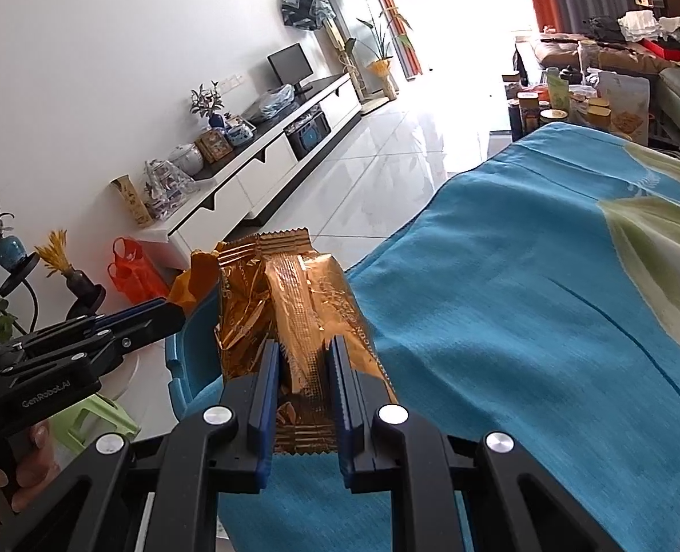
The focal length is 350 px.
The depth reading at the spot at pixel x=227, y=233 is 6 feet.
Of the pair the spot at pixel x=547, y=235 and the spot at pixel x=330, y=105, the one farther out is the spot at pixel x=330, y=105.
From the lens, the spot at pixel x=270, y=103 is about 7 feet away.
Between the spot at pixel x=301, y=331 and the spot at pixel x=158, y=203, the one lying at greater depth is the spot at pixel x=158, y=203.
